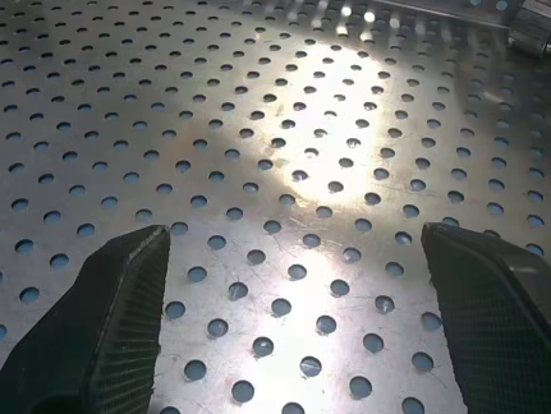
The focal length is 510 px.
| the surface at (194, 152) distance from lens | 0.215 meters |
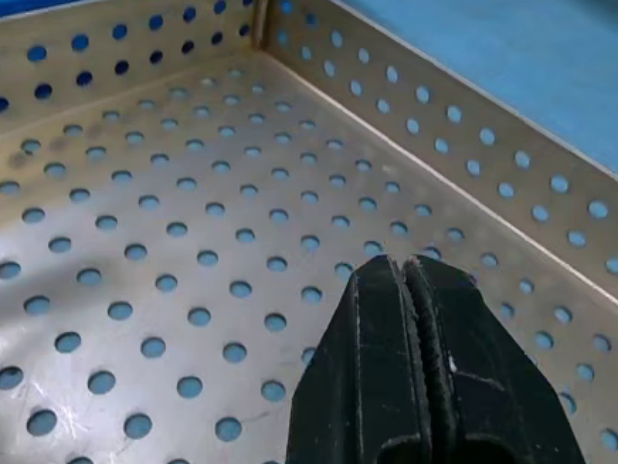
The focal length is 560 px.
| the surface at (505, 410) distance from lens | 0.061 meters |
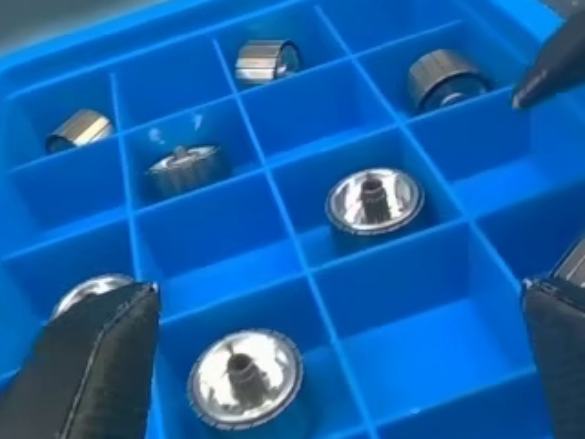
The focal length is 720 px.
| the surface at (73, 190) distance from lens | 0.292 meters |
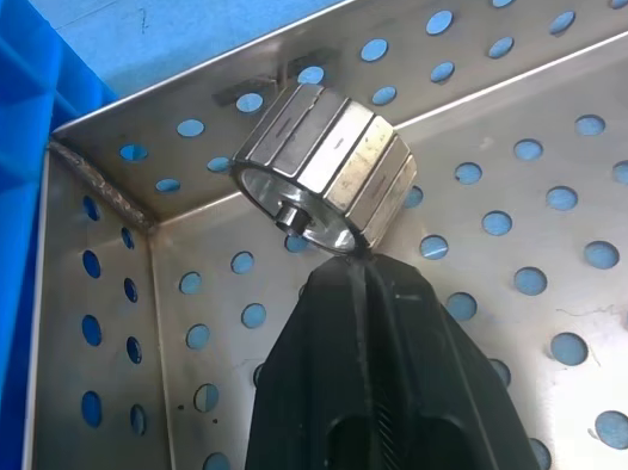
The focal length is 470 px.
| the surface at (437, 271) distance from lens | 0.109 meters |
